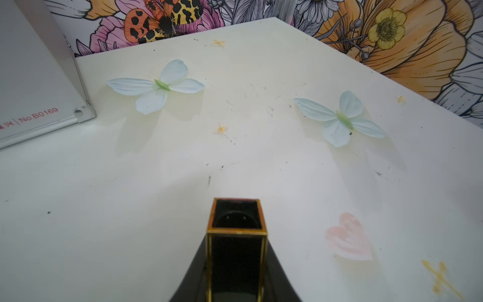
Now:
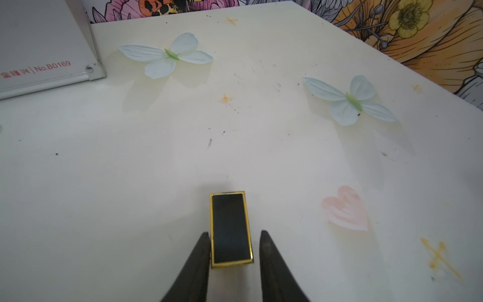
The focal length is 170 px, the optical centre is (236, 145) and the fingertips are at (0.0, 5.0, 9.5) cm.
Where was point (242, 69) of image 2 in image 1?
[234, 95]
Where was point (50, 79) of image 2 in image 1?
[37, 127]
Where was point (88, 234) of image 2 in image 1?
out of view
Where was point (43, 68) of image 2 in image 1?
[28, 118]
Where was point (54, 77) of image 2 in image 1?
[41, 125]
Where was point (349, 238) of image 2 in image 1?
[355, 269]
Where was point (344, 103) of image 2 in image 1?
[335, 122]
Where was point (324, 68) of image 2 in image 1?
[313, 86]
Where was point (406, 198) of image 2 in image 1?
[403, 218]
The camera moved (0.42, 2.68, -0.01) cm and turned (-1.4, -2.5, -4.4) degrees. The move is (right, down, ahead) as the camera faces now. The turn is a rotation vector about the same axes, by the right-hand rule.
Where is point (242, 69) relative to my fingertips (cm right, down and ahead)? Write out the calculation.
In image 1: (234, 95)
Lens distortion: small, but non-square pixels can throw off triangulation
Estimated depth ~ 22.9 cm
Right of the camera ~ 0.8 cm
Down from the camera ~ -9.7 cm
Offset = (right, down, depth) - fingertips = (0.8, -9.7, 22.9) - (0.0, 5.0, 9.5) = (0.8, -14.7, 13.4) cm
If I closed now, would that point be between the fingertips? no
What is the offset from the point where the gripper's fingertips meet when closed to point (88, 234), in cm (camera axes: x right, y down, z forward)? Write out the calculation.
In image 1: out of view, so can't triangulate
Estimated depth ~ 10.8 cm
Right of the camera ~ -9.4 cm
Down from the camera ~ 5.3 cm
Offset = (right, down, depth) - fingertips = (-9.4, 5.3, 10.8) - (0.0, 5.0, 9.5) = (-9.4, 0.3, 1.3) cm
If I closed now, would that point be between the fingertips? no
